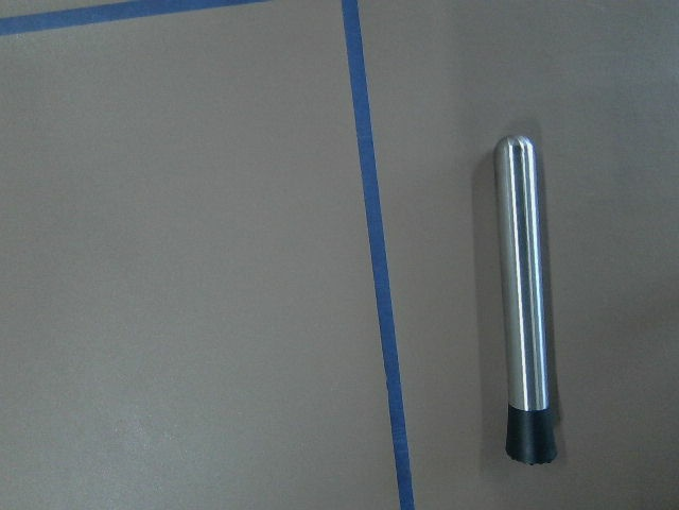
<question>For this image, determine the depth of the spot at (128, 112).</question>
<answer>30.8 cm</answer>
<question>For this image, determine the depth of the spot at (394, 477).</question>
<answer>34.5 cm</answer>
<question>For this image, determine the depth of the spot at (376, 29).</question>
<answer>30.6 cm</answer>
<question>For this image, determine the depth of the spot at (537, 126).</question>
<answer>31.6 cm</answer>
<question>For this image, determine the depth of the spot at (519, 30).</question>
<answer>30.8 cm</answer>
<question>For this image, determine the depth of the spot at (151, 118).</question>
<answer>30.9 cm</answer>
